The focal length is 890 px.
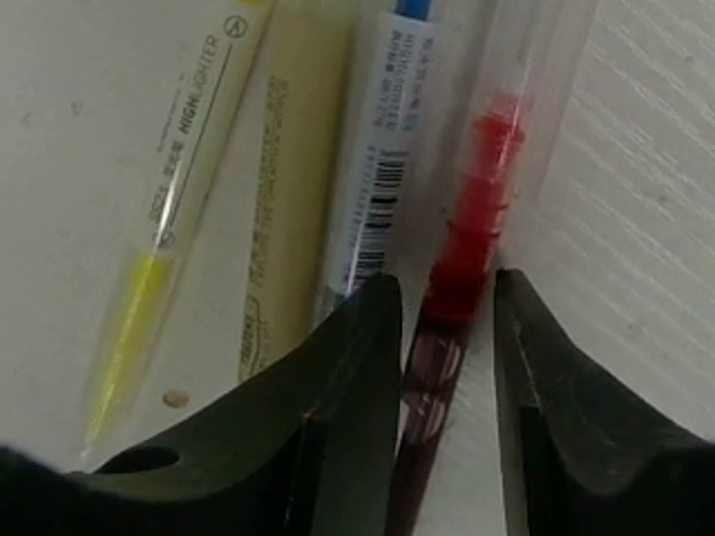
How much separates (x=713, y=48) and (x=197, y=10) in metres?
0.08

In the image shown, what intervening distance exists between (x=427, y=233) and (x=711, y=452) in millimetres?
117

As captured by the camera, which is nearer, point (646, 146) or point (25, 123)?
point (646, 146)

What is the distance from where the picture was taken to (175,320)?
16.9 cm

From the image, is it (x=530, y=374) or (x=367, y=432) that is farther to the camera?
(x=367, y=432)

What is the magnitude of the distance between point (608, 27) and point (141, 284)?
95 mm

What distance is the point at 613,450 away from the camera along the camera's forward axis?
7.5 cm

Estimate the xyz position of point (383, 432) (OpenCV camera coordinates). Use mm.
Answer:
(4, 25, 137)

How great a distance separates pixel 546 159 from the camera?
0.14 metres

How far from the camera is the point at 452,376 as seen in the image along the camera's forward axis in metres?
0.15

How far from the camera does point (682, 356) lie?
14.4 centimetres

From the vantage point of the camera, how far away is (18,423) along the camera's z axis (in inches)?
7.44

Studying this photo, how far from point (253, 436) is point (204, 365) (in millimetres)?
89

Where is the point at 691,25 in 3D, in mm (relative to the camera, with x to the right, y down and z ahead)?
(50, -36, 124)

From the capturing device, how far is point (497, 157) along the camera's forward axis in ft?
0.46

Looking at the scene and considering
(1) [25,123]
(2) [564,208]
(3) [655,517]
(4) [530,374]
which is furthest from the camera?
(1) [25,123]

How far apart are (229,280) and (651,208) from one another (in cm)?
7.5

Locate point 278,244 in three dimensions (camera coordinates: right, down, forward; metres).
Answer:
(-0.013, -0.004, 0.155)

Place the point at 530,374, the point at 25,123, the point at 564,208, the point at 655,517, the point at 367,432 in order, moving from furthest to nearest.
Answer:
the point at 25,123, the point at 564,208, the point at 367,432, the point at 530,374, the point at 655,517

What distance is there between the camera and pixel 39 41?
15.6 centimetres

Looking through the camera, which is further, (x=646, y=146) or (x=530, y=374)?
(x=646, y=146)

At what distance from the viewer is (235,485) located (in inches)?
2.58
